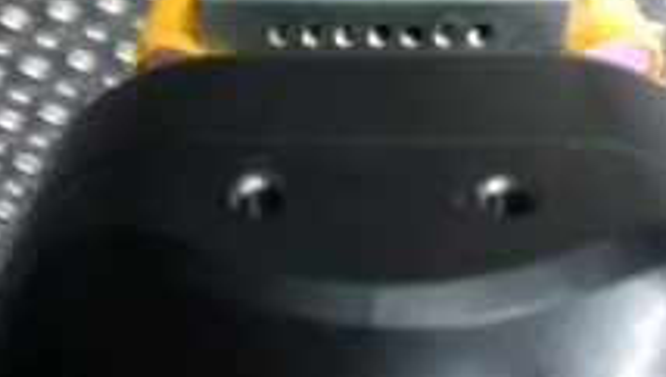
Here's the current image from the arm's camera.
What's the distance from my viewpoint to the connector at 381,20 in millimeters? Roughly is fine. around 140 millimetres
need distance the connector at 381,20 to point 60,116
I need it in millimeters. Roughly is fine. around 255 millimetres
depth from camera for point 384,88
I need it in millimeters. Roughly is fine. around 105 millimetres
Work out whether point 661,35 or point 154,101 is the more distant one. point 661,35
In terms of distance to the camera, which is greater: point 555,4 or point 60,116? point 60,116
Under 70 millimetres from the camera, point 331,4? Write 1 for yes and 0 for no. 0
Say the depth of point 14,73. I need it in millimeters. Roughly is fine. around 358 millimetres
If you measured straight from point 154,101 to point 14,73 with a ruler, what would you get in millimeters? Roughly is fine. around 275 millimetres
